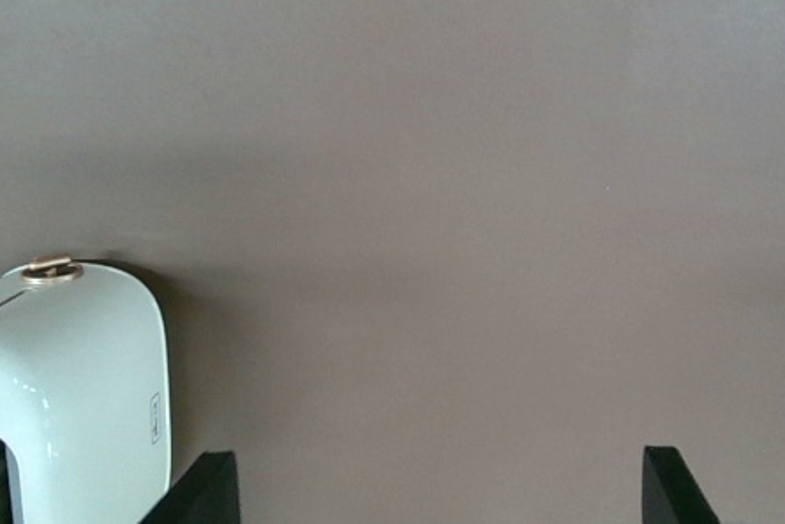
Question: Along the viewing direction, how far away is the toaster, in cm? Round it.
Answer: 41 cm.

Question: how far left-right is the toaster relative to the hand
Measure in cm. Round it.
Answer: 26 cm left.

